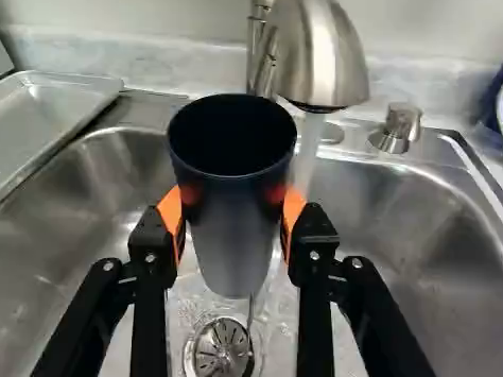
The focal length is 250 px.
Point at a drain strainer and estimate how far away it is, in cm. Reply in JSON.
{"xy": [219, 357], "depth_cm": 36.2}
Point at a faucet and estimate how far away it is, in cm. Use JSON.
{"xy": [304, 48], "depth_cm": 13.8}
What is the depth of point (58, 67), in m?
0.506
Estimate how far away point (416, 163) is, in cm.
34.7
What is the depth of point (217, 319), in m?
0.396
